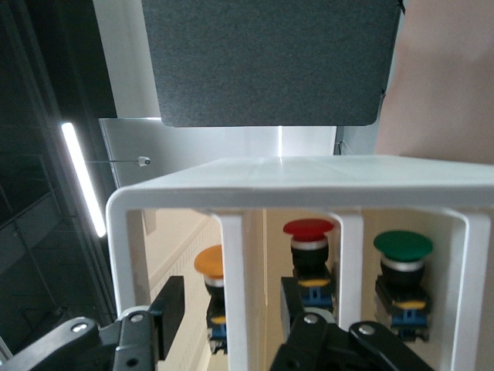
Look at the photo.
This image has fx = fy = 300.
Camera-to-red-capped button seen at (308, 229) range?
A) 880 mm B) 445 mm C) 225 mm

C

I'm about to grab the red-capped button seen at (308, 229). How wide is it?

17 mm.

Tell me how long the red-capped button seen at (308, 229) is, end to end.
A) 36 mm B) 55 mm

A

